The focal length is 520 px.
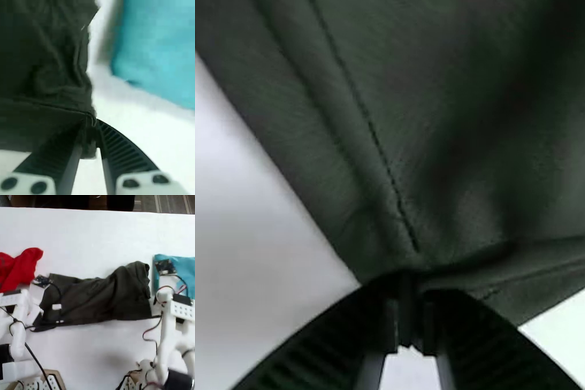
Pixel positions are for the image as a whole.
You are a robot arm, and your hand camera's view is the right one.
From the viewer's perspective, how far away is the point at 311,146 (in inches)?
4.21

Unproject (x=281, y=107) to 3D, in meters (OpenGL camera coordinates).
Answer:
(-0.021, 0.017, -0.104)

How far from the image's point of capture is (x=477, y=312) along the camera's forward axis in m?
0.110

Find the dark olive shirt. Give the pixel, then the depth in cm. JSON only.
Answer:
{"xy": [532, 86], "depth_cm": 9.9}

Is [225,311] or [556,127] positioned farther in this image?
[225,311]

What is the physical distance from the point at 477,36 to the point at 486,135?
0.019 metres

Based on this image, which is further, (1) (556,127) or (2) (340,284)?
(2) (340,284)

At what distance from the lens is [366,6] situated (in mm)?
95

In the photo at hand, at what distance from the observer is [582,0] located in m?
0.091

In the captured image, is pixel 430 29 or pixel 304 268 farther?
pixel 304 268

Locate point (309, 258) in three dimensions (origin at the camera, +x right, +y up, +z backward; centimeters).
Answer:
(-1.8, -1.4, -11.7)

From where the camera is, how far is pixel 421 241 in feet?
0.372

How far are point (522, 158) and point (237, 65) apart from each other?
0.057 metres

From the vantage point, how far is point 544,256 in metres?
0.110

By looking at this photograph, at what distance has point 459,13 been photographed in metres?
0.095

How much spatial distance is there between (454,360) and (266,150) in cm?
5.5

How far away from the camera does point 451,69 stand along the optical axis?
100 millimetres
